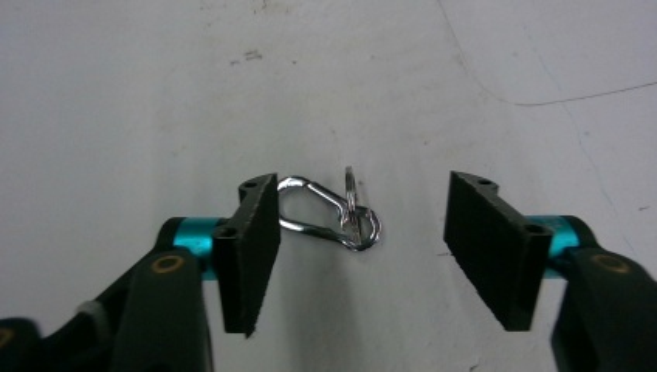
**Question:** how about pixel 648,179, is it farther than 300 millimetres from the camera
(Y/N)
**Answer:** N

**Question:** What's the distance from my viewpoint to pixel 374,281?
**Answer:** 133 millimetres

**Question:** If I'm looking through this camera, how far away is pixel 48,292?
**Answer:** 134 millimetres

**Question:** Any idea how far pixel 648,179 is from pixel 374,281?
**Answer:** 127 millimetres

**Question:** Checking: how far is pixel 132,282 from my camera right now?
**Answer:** 61 millimetres

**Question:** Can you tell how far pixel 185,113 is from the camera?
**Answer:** 156 millimetres

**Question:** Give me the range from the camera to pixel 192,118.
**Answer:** 155 millimetres

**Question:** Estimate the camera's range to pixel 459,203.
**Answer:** 94 millimetres

